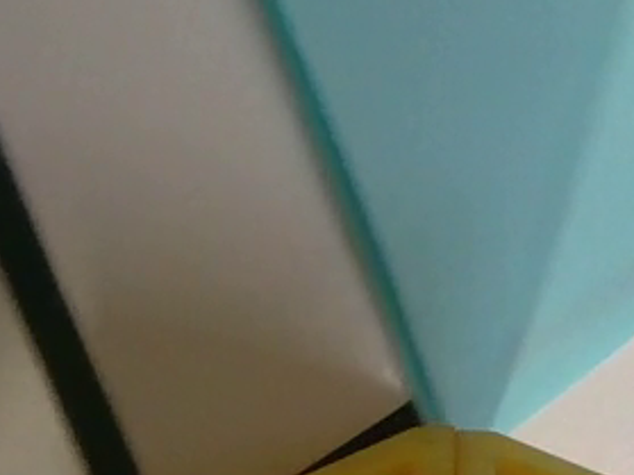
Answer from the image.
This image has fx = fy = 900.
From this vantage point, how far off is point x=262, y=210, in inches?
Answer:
The camera is separated from point x=262, y=210 by 3.3in.
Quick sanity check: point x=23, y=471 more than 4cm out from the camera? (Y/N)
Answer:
Y.
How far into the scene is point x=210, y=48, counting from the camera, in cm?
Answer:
From where the picture was taken, point x=210, y=48 is about 8.0cm away.
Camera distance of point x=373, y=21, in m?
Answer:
Point x=373, y=21 sits 0.088m from the camera.
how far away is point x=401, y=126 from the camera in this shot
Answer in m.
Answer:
Point x=401, y=126 sits 0.091m from the camera.
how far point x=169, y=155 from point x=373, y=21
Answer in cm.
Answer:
The estimated distance from point x=373, y=21 to point x=169, y=155 is 2.4cm.
